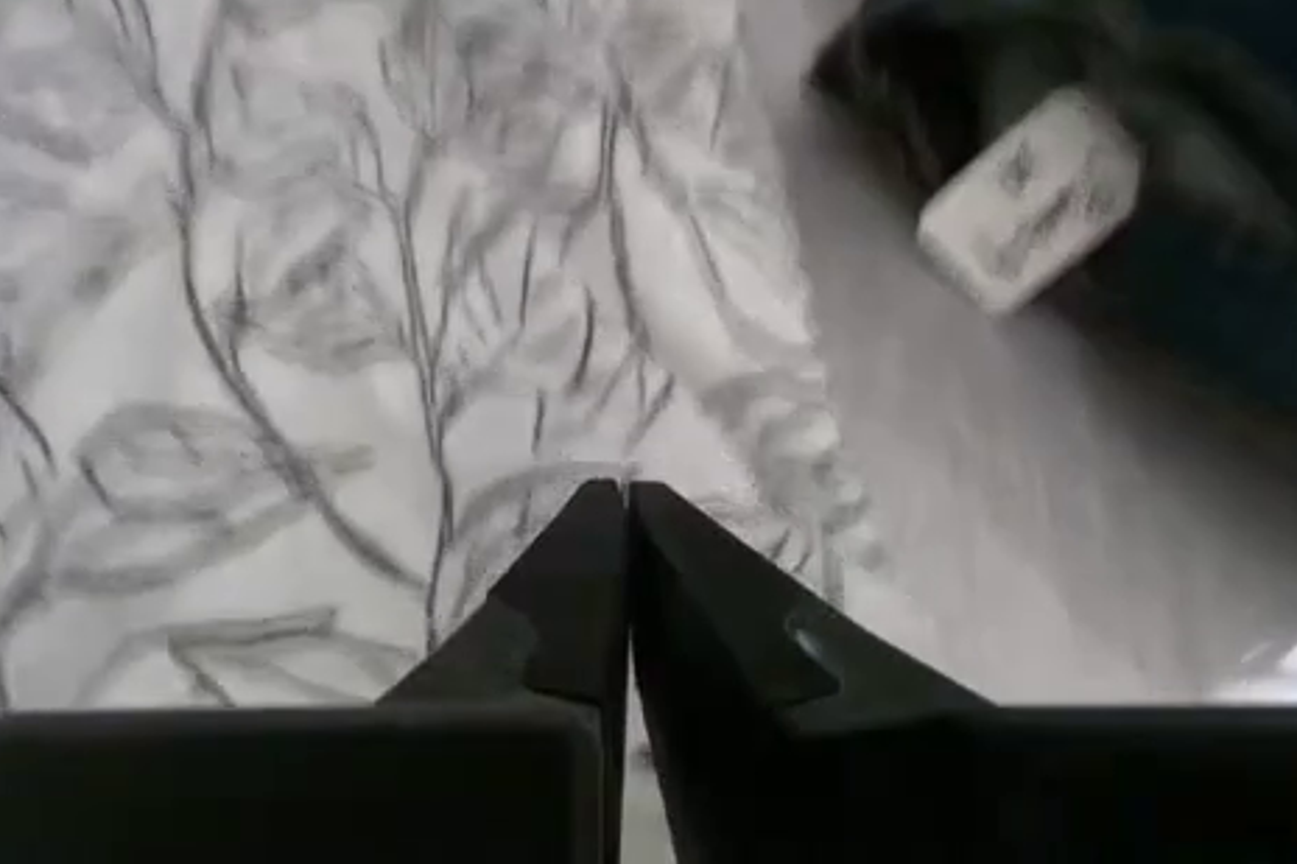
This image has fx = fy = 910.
From this photo, how wide is the tag, in meters? Number only.

0.037

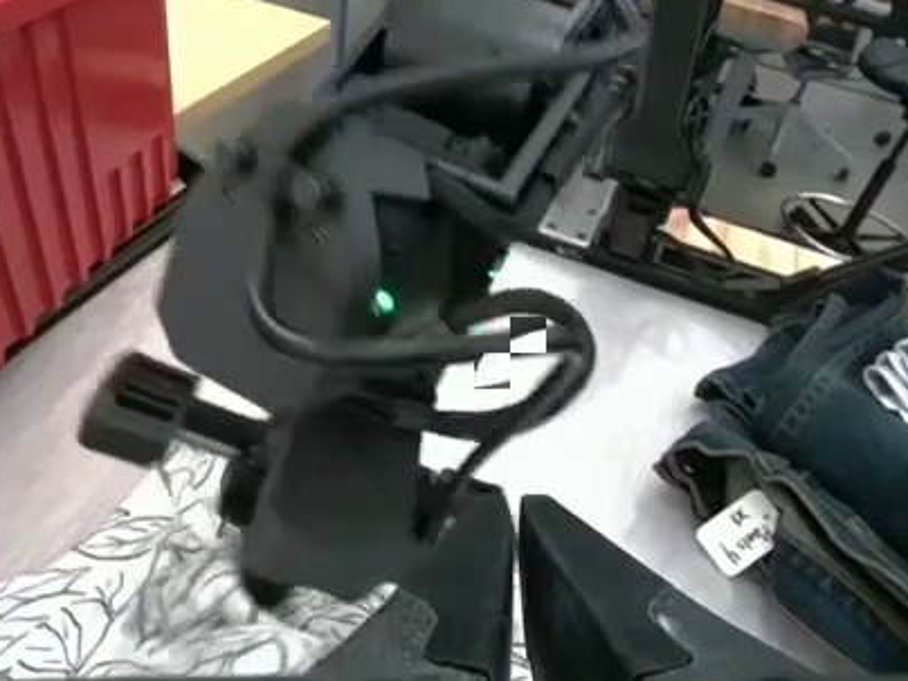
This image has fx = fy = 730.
From this photo, how wide is the white tag at [736, 533], in meters? Number only.

0.034

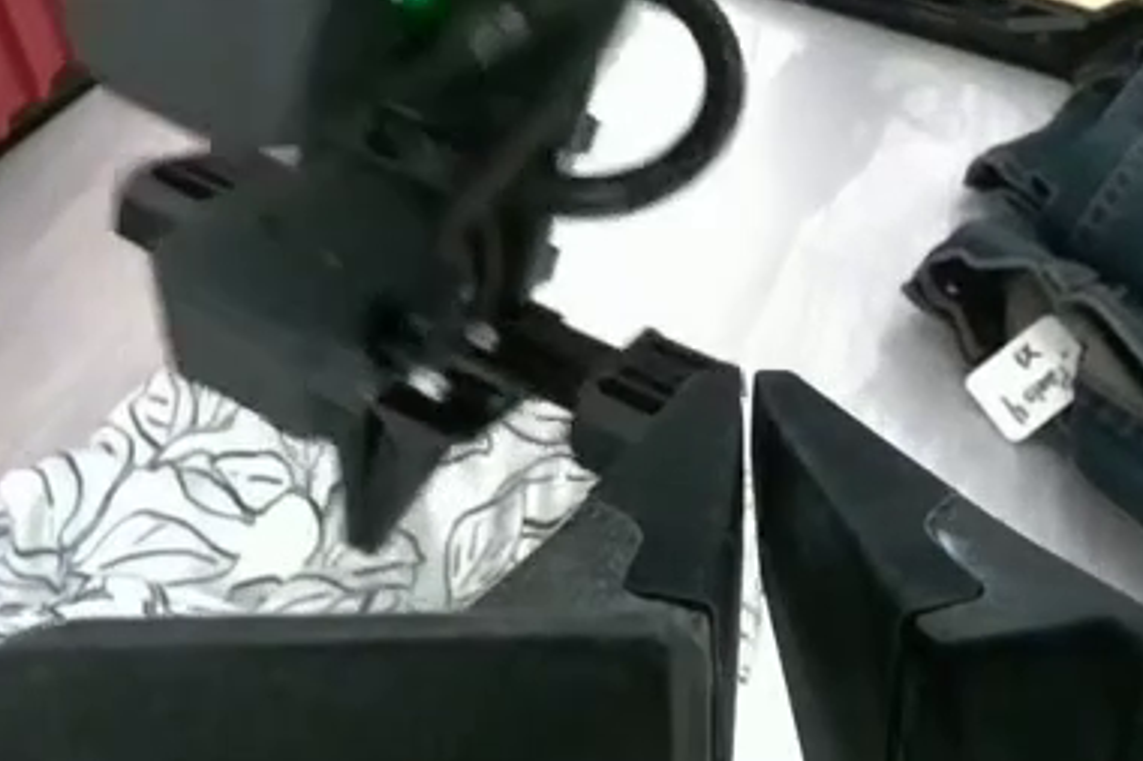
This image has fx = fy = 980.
From this photo, how wide is the small white tag, in meters? Number only.

0.033

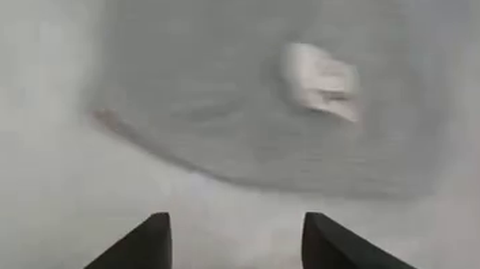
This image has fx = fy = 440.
From this photo, how wide is the paper tag, in meters? Number only.

0.032

